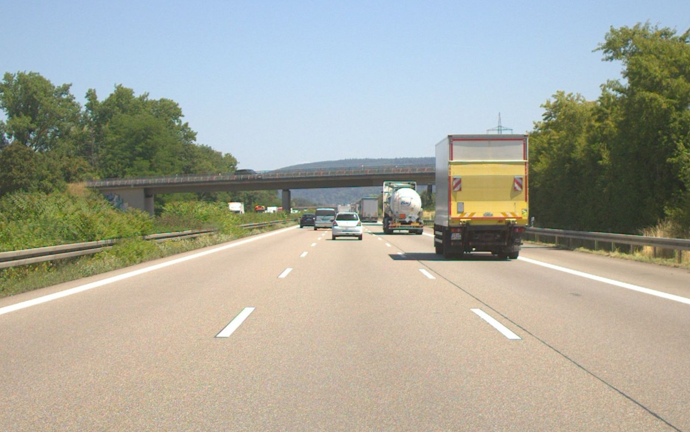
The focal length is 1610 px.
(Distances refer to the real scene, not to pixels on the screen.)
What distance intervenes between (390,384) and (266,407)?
1.97m

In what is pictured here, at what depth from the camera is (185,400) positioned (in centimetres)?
1298

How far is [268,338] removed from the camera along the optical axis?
751 inches

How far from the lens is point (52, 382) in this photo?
14.1 meters

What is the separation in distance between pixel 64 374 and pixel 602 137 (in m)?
67.1

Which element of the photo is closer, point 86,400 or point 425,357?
point 86,400

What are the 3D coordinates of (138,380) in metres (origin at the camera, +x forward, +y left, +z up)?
(14.19, 1.82, -1.45)

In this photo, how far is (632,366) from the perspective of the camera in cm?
1580

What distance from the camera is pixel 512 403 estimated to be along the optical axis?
1274cm

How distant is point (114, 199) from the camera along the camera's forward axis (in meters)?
52.4

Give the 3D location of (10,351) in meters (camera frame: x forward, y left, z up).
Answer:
(16.95, 3.53, -1.42)

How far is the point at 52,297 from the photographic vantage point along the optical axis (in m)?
27.0

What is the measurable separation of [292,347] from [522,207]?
32726 mm

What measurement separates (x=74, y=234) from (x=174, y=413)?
30.7 m

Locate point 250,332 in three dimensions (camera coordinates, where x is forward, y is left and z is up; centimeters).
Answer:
(1982, 117, -142)

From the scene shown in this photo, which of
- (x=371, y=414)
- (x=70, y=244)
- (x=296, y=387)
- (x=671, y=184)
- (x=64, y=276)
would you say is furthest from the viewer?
(x=671, y=184)

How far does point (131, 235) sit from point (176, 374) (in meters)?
31.3

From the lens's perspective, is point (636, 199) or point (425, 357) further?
point (636, 199)

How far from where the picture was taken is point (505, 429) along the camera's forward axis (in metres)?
11.2

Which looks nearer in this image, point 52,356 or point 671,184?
point 52,356

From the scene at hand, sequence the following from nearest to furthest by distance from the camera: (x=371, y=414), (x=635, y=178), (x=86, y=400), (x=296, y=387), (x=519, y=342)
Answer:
(x=371, y=414) < (x=86, y=400) < (x=296, y=387) < (x=519, y=342) < (x=635, y=178)

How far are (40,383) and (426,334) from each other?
6.52m

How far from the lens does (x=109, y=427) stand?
36.8 ft
